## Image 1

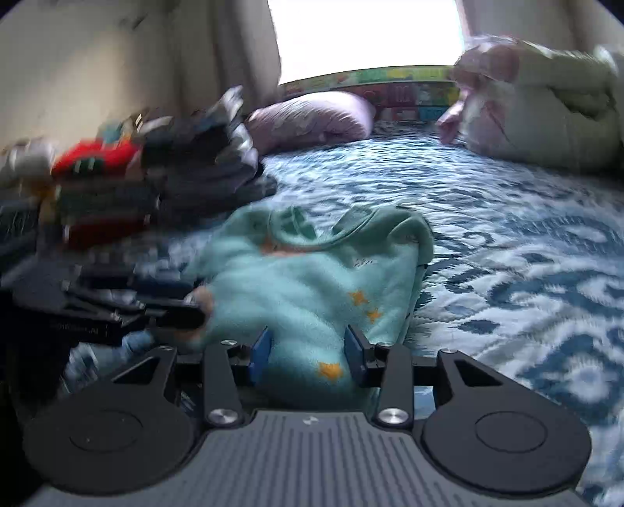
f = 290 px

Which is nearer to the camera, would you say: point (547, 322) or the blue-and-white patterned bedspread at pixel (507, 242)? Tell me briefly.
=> Pretty sure it's point (547, 322).
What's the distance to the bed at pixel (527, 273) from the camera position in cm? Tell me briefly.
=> The bed at pixel (527, 273) sits about 21.3 centimeters away.
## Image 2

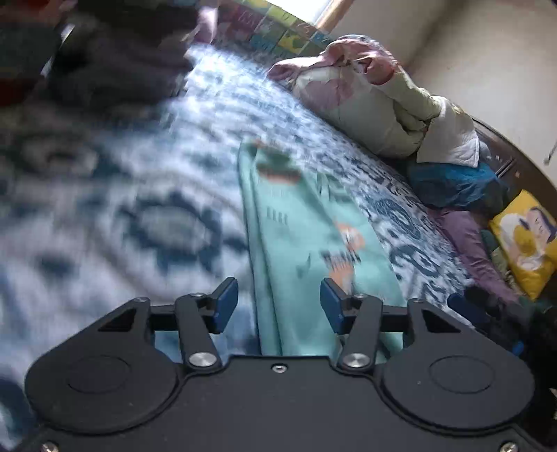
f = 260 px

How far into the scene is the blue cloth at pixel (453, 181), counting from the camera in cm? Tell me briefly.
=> Roughly 85.1 centimeters.
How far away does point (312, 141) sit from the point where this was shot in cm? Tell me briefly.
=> The depth is 59.5 centimeters.
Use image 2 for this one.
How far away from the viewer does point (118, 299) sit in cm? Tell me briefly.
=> It's roughly 13.5 centimeters from the lens.
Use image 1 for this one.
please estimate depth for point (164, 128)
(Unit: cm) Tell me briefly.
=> About 44.5 centimeters from the camera.
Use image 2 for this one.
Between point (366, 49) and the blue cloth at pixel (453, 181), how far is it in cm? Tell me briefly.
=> 59.9 centimeters
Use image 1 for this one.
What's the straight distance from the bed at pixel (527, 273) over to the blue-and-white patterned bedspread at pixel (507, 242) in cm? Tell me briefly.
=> About 6.8 centimeters apart.
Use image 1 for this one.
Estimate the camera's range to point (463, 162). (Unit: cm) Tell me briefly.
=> Roughly 65.2 centimeters from the viewpoint.
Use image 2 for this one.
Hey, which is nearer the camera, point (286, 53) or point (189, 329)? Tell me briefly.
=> Point (189, 329), by the look of it.
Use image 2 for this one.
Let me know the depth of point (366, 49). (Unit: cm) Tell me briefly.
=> It's 72.3 centimeters away.
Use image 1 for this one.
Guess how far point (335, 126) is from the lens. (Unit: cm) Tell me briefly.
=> Somewhere near 117.7 centimeters.
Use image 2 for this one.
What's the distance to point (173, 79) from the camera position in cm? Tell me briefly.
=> Approximately 33.3 centimeters.
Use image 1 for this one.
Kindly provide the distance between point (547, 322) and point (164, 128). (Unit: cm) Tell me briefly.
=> Close to 60.1 centimeters.
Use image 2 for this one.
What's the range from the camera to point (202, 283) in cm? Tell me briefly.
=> Depth: 18.2 centimeters.
